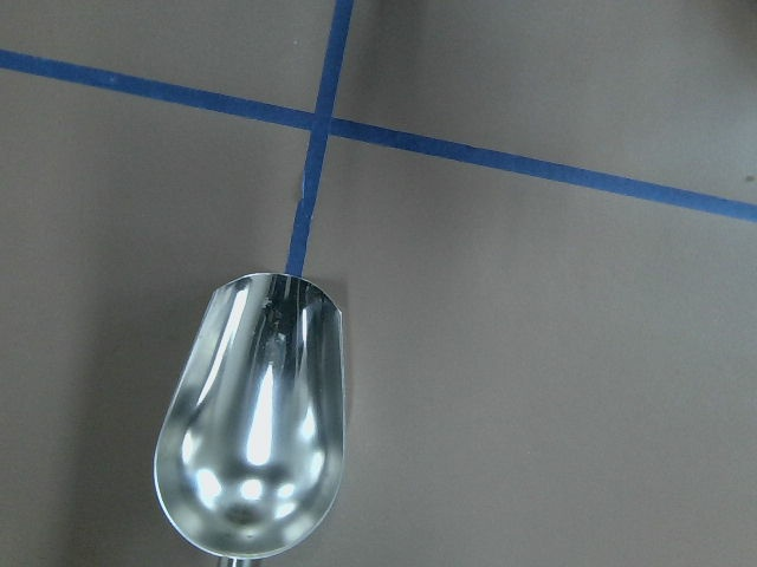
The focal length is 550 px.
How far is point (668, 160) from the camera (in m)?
0.328
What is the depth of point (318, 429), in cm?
30.2
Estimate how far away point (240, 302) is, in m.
0.302
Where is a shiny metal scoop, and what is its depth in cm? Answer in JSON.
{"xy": [251, 449], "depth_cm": 29.3}
